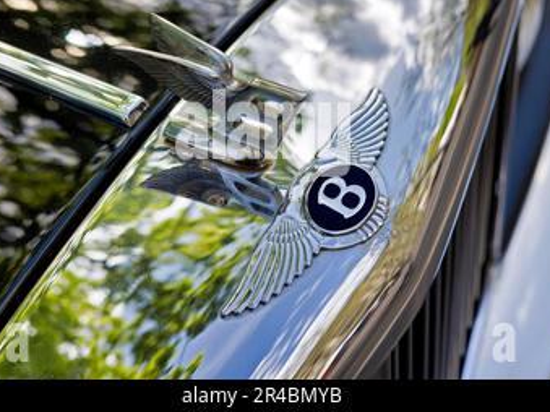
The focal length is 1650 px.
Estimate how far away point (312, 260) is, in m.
0.68
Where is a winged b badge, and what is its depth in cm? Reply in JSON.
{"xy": [322, 206], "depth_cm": 68.0}
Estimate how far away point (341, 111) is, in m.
0.72
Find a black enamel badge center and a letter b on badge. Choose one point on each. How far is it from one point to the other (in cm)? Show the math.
Black enamel badge center: pixel (341, 198), depth ≈ 68.1 cm
Letter b on badge: pixel (341, 195), depth ≈ 68.2 cm
Offset in the image plane ≈ 0.1 cm
Depth offset = 68.2 - 68.1 = 0.1 cm
Total distance = √(offset in the image plane² + depth offset²) = √(0.1² + 0.1²) = 0.1 cm
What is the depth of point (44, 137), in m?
0.68
